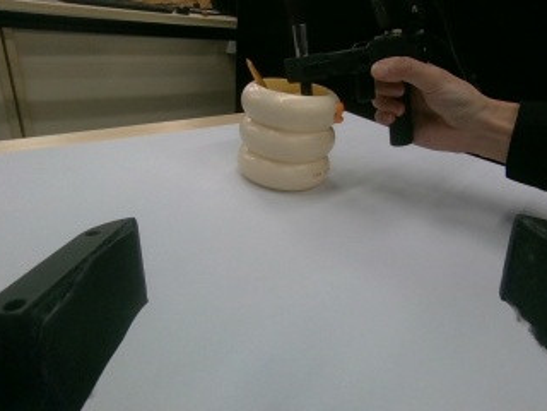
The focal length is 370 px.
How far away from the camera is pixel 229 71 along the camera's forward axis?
194.4 cm

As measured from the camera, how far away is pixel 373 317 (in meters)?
0.242

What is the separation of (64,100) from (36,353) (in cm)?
161.8

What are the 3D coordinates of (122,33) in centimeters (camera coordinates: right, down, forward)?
(-44.8, -51.0, 111.1)

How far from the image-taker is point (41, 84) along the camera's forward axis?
1.353 metres

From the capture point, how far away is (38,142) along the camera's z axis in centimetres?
48.0

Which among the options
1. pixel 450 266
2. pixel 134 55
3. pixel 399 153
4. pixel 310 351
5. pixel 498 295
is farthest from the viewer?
pixel 134 55

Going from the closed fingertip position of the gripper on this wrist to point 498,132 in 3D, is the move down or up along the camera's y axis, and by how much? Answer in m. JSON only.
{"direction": "up", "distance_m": 0.075}

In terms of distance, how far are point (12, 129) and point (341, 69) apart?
140.6 cm

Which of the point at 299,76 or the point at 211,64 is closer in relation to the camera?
the point at 299,76

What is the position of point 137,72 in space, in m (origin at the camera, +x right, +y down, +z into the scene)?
(-0.576, -0.563, 1.590)

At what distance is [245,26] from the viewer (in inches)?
55.85

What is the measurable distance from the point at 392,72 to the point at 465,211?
0.578ft

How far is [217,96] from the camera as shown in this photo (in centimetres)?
195.1

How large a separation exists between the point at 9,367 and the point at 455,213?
16.04 inches

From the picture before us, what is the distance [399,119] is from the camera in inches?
14.78

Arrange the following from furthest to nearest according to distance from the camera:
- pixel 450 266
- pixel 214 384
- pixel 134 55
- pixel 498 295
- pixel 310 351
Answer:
pixel 134 55 → pixel 450 266 → pixel 498 295 → pixel 310 351 → pixel 214 384

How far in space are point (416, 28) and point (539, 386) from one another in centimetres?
30.3

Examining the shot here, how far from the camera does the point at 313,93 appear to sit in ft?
1.325

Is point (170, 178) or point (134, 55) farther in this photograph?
point (134, 55)

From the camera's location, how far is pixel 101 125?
157.2 centimetres

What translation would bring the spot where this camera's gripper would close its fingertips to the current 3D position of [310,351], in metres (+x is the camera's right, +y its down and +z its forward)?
(0.008, 0.076, 0.099)

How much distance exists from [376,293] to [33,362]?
0.767ft

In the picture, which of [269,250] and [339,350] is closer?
[339,350]

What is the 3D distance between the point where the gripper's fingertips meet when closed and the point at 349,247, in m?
0.207

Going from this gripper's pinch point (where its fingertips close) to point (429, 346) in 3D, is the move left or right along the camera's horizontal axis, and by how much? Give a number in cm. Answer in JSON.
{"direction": "right", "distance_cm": 8.3}

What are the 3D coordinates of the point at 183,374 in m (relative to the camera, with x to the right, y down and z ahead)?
(-0.046, 0.087, 0.192)
